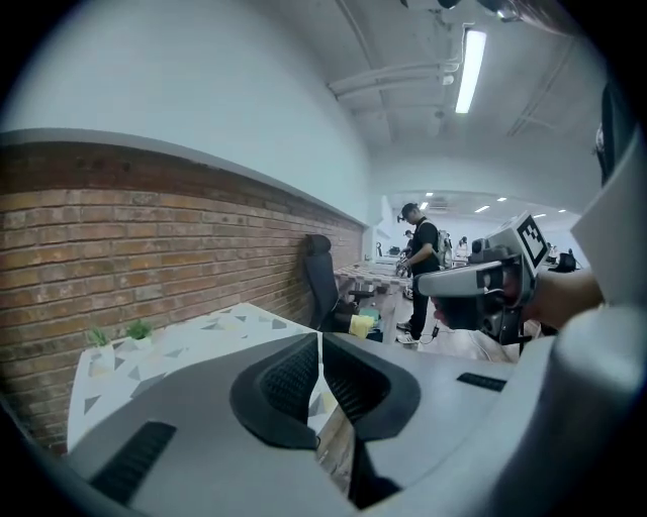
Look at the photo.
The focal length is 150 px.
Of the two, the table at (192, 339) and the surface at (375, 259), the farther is the surface at (375, 259).
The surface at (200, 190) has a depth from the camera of 0.5 m.
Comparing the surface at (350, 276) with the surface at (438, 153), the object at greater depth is the surface at (438, 153).
